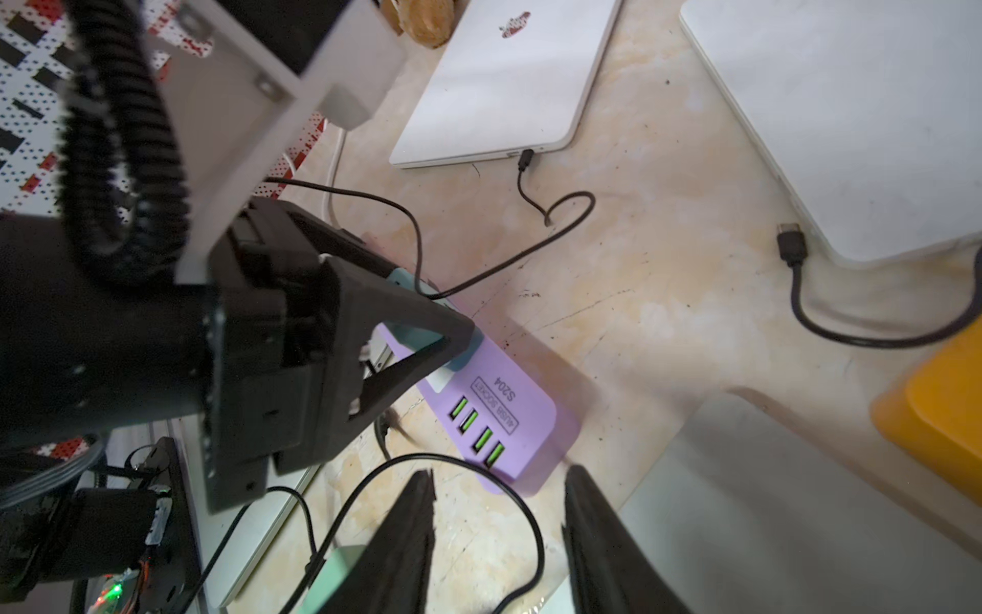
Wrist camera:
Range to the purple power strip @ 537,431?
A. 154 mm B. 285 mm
A. 154 mm
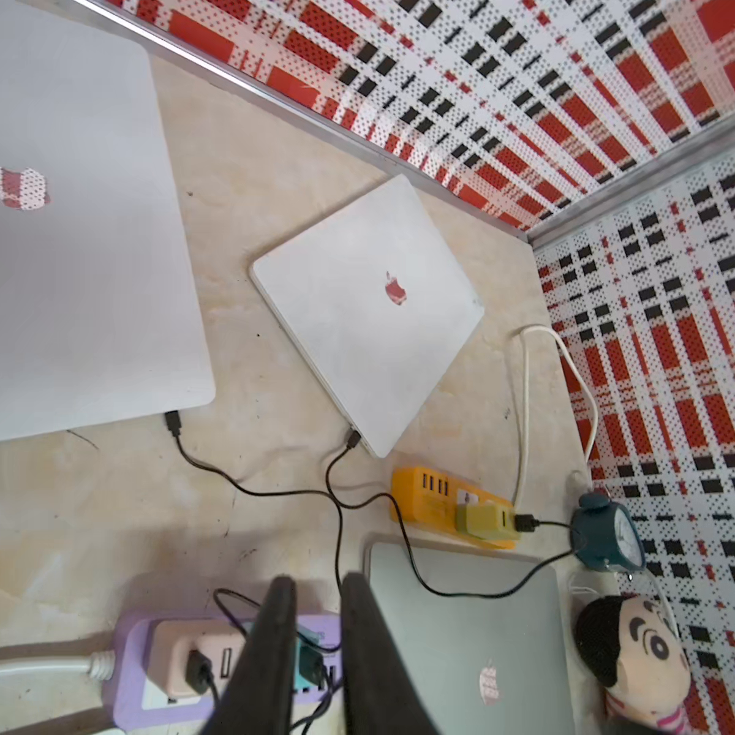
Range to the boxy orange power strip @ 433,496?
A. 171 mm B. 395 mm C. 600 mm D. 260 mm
B. 395 mm
